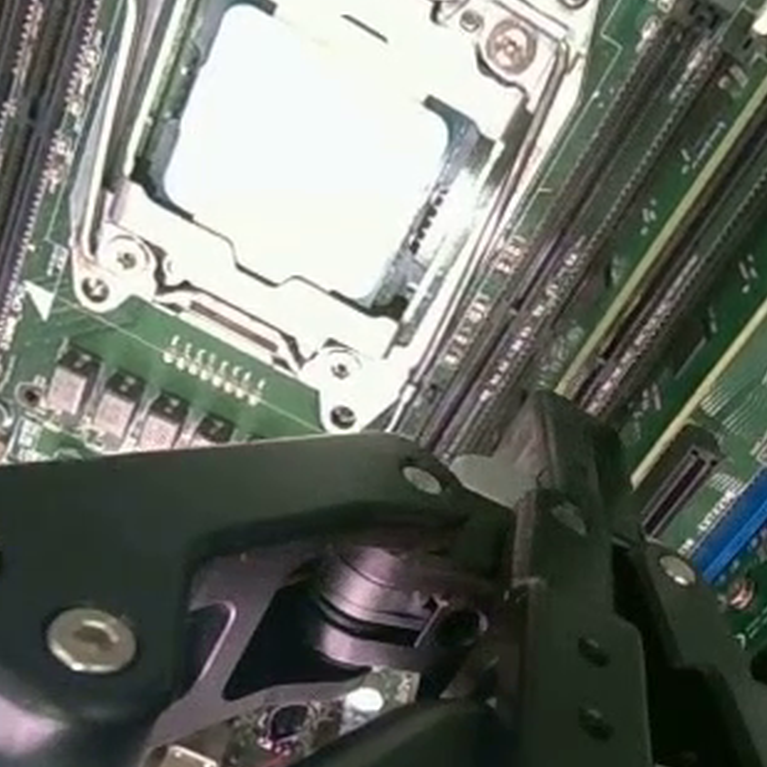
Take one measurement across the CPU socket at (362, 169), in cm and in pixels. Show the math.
Real size ≈ 7.6 cm
Opposite edges: (104, 102), (512, 208)
Size in pixels = √((512 − 104)² + (208 − 102)²) = 422 px
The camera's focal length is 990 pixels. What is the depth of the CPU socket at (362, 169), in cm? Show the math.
Distance from the camera = focal length × real size / size in pixels = 990 × 7.6 / 422 = 17.8 cm
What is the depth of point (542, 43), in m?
0.167
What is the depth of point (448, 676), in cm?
11.5
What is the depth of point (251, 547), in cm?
9.2
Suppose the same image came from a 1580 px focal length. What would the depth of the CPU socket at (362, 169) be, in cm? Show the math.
Distance from the camera = focal length × real size / size in pixels = 1580 × 7.6 / 422 = 28.5 cm
